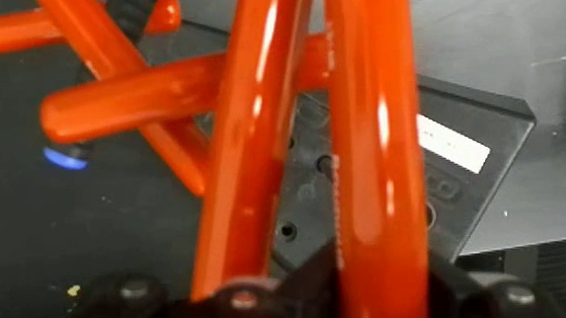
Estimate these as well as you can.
Operator: Depth to the surface at x=101, y=200, please. In cm, please. Number only.
Robot: 42.7
Operator: From the camera, how far is the surface at x=510, y=88? In cm, please. Number only.
Robot: 45.5
Operator: What's the camera's distance to the surface at x=25, y=147? In cm, please. Number only.
Robot: 41.6
Operator: Does the surface at x=48, y=48 sit beyond the 20 cm mark from the camera? True or false?
Robot: true
Operator: What's the distance between the surface at x=48, y=48 and the surface at x=467, y=15? In cm, please. Number only.
Robot: 24.1
Operator: Can you tell how far the surface at x=467, y=15 is from the camera? In cm, please. Number only.
Robot: 44.3
